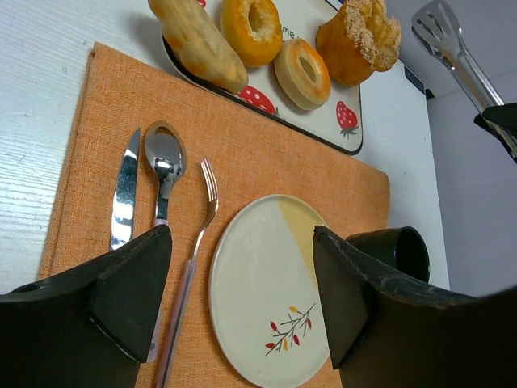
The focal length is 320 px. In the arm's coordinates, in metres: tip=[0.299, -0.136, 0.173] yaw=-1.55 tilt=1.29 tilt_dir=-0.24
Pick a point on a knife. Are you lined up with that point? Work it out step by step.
Knife: at (123, 216)
Spot straight below the gripper: (122, 258)
Gap right in the picture ≈ -0.005 m
Gap up in the picture ≈ 0.033 m
Picture right, in the arm's axes = (cos(yaw), sin(yaw)) = (cos(-1.55), sin(-1.55)) = (0.021, -1.000)
Picture up, in the arm's axes = (-sin(yaw), cos(yaw)) = (1.000, 0.021)
Move = gap right * picture right + gap up * picture up = -0.005 * (0.021, -1.000) + 0.033 * (1.000, 0.021) = (0.033, 0.006) m
New position = tip + move = (0.299, -0.136) + (0.033, 0.006) = (0.332, -0.130) m
Length of the move = sqrt(0.033^2 + 0.006^2) = 0.034 m
Lined up (within 0.02 m)? 0.034 >= 0.02, so no
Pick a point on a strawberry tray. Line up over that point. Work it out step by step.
Strawberry tray: at (334, 124)
Spot straight below the gripper: (122, 258)
Gap right in the picture ≈ 0.299 m
Gap up in the picture ≈ 0.231 m
Picture right, in the arm's axes = (cos(yaw), sin(yaw)) = (cos(-1.55), sin(-1.55)) = (0.021, -1.000)
Picture up, in the arm's axes = (-sin(yaw), cos(yaw)) = (1.000, 0.021)
Move = gap right * picture right + gap up * picture up = 0.299 * (0.021, -1.000) + 0.231 * (1.000, 0.021) = (0.237, -0.294) m
New position = tip + move = (0.299, -0.136) + (0.237, -0.294) = (0.536, -0.430) m
Length of the move = sqrt(0.237^2 + (-0.294)^2) = 0.378 m
Lined up to begin with (within 0.02 m)? 0.378 >= 0.02, so no
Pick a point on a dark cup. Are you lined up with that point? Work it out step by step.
Dark cup: at (392, 242)
Spot straight below the gripper: (122, 258)
Gap right in the picture ≈ 0.292 m
Gap up in the picture ≈ 0.036 m
Picture right, in the arm's axes = (cos(yaw), sin(yaw)) = (cos(-1.55), sin(-1.55)) = (0.021, -1.000)
Picture up, in the arm's axes = (-sin(yaw), cos(yaw)) = (1.000, 0.021)
Move = gap right * picture right + gap up * picture up = 0.292 * (0.021, -1.000) + 0.036 * (1.000, 0.021) = (0.042, -0.291) m
New position = tip + move = (0.299, -0.136) + (0.042, -0.291) = (0.341, -0.427) m
Length of the move = sqrt(0.042^2 + (-0.291)^2) = 0.294 m
Lined up (within 0.02 m)? 0.294 >= 0.02, so no
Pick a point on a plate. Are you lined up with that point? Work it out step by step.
Plate: at (266, 314)
Spot straight below the gripper: (122, 258)
Gap right in the picture ≈ 0.155 m
Gap up in the picture ≈ -0.047 m
Picture right, in the arm's axes = (cos(yaw), sin(yaw)) = (cos(-1.55), sin(-1.55)) = (0.021, -1.000)
Picture up, in the arm's axes = (-sin(yaw), cos(yaw)) = (1.000, 0.021)
Move = gap right * picture right + gap up * picture up = 0.155 * (0.021, -1.000) + (-0.047) * (1.000, 0.021) = (-0.044, -0.156) m
New position = tip + move = (0.299, -0.136) + (-0.044, -0.156) = (0.255, -0.292) m
Length of the move = sqrt((-0.044)^2 + (-0.156)^2) = 0.162 m
Lined up (within 0.02 m)? 0.162 >= 0.02, so no
